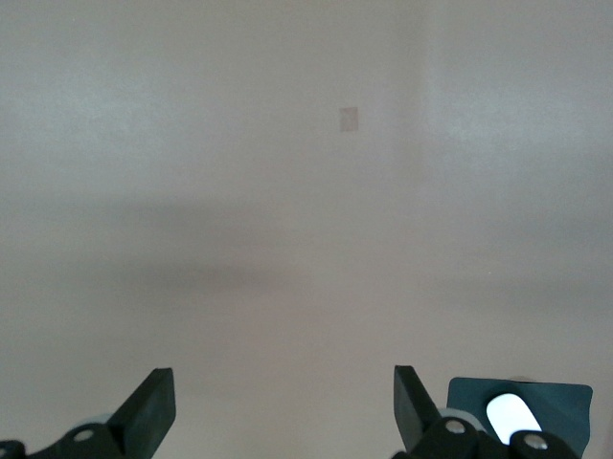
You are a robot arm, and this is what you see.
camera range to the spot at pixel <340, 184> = 0.491 m
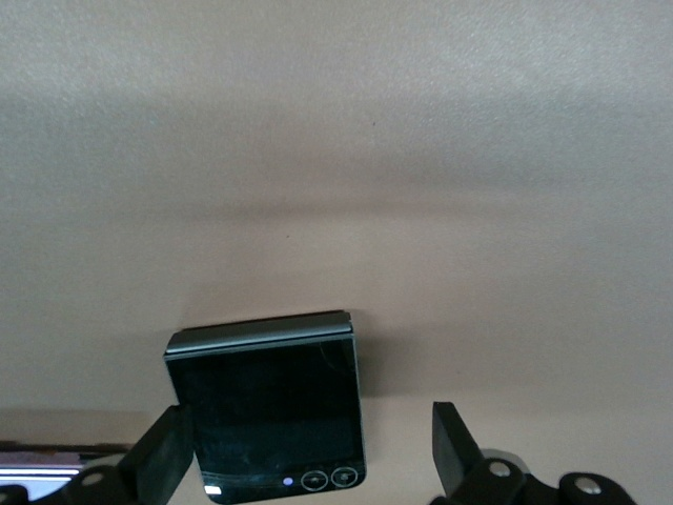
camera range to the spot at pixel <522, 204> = 0.156 m
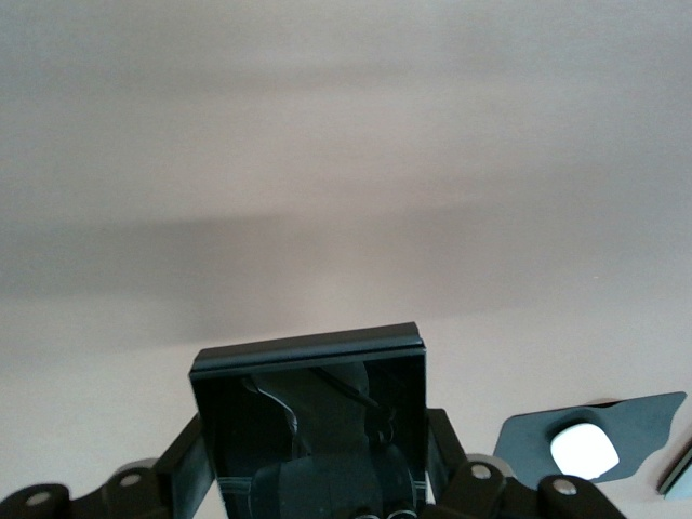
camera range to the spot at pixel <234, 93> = 0.204 m
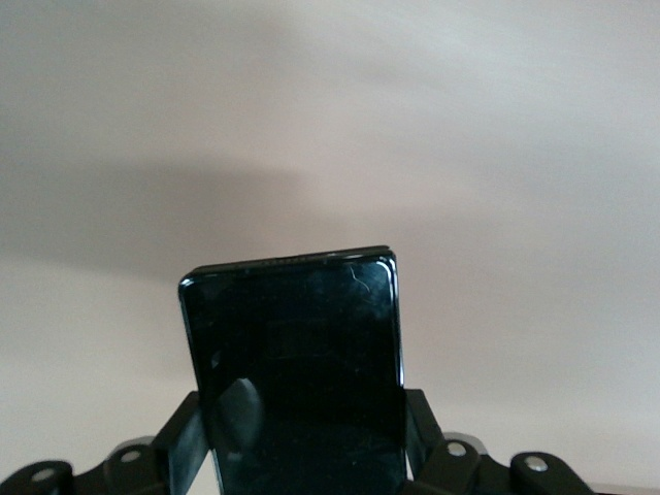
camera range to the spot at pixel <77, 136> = 0.209 m
